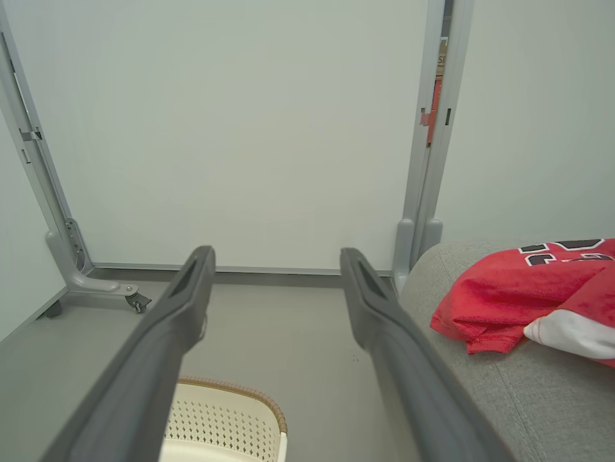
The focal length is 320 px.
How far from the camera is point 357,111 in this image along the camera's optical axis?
0.73 meters

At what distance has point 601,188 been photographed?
784 millimetres

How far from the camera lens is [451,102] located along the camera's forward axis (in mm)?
718

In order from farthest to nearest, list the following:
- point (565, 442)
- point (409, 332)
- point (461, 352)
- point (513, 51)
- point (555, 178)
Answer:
point (555, 178) > point (513, 51) > point (461, 352) > point (565, 442) > point (409, 332)

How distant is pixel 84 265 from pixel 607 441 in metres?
1.15

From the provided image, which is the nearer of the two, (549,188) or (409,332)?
(409,332)

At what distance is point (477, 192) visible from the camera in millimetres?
801

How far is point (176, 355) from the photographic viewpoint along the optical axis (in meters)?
0.07

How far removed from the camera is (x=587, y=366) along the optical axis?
0.935 feet

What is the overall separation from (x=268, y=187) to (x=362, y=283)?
2.419 feet

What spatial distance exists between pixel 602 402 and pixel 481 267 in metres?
0.16

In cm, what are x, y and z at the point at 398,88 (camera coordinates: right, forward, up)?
(19.6, 71.0, 31.0)

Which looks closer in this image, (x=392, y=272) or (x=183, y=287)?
(x=183, y=287)

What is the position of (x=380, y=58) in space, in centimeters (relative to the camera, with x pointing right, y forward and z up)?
(15.3, 68.5, 36.7)

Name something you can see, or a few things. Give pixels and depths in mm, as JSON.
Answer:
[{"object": "basket", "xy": [222, 417], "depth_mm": 498}]

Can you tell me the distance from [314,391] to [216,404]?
230 mm

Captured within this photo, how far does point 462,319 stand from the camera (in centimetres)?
33.7

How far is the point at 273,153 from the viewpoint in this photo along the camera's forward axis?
2.543 feet
